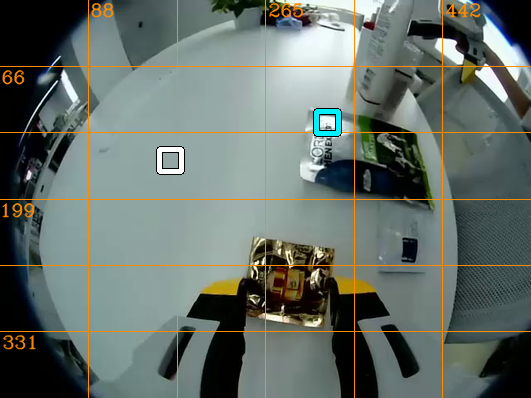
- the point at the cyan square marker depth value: 7.3 inches
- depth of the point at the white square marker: 6.7 inches
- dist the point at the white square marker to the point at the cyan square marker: 7.5 inches
